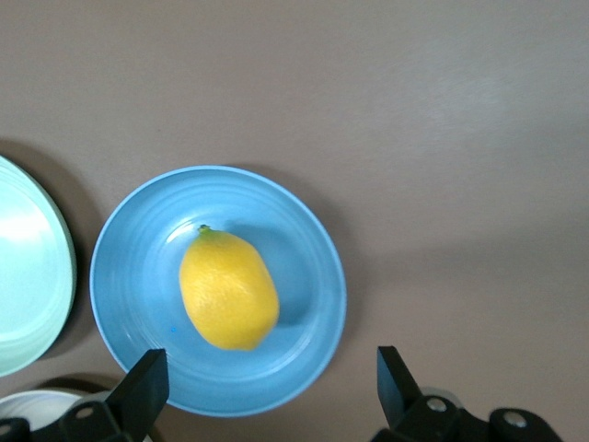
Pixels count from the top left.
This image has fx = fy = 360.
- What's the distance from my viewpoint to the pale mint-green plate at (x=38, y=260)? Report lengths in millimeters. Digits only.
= 295
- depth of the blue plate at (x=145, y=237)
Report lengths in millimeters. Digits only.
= 280
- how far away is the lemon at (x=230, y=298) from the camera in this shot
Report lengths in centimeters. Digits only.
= 22.8
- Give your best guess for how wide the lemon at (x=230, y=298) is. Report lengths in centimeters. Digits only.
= 7.4
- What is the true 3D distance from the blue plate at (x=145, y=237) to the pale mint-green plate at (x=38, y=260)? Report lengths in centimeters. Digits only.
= 10.0
